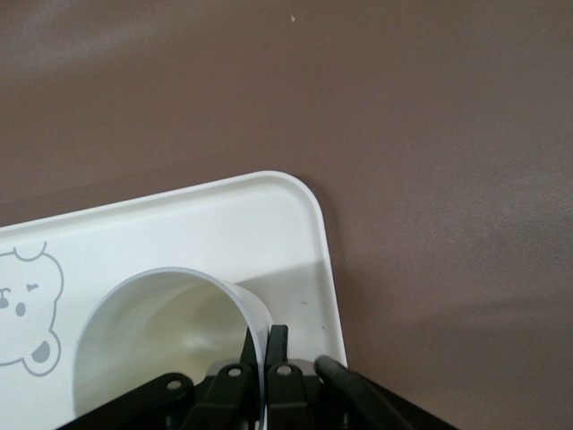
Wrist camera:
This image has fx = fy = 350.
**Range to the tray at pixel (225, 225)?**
8.5 inches

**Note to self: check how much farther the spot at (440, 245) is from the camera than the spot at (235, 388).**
3.3 inches

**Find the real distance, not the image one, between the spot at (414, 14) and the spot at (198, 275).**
7.8 inches

